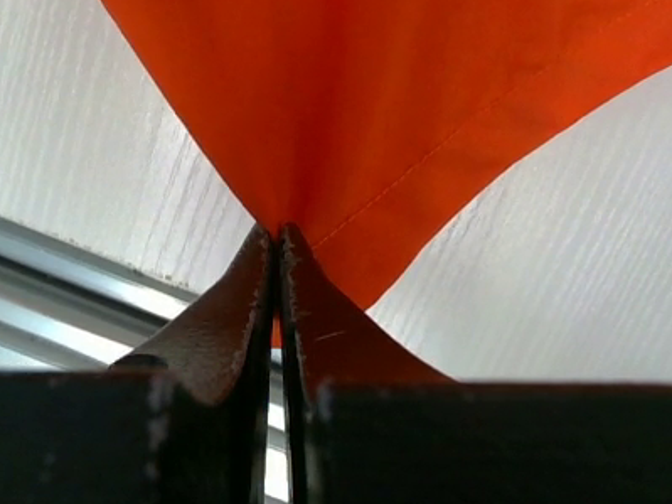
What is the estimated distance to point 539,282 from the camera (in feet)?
0.77

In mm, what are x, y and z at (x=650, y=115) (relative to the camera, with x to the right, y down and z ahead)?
(102, -45, 220)

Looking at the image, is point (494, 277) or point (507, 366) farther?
point (494, 277)

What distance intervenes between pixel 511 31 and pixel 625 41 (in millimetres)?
39

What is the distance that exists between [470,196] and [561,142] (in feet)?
0.13

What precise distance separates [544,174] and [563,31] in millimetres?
49

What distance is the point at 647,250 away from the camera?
23.3 cm

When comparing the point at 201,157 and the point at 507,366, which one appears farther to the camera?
the point at 201,157

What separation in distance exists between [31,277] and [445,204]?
0.15m

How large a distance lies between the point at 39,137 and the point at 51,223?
30 mm

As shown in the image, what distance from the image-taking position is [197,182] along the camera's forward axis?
22.2 cm

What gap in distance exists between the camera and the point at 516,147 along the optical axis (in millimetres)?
206

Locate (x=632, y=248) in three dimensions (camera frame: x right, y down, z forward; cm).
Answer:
(10.0, -0.2, 23.2)

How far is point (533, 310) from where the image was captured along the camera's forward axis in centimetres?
23.8

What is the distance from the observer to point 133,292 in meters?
0.24

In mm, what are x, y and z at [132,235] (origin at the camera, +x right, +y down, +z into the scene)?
(-70, -7, 227)

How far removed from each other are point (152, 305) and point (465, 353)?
0.11m

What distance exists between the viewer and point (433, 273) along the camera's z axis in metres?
0.23

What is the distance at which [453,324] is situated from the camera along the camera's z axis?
0.784 ft

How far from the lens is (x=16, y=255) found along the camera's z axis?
24.2cm
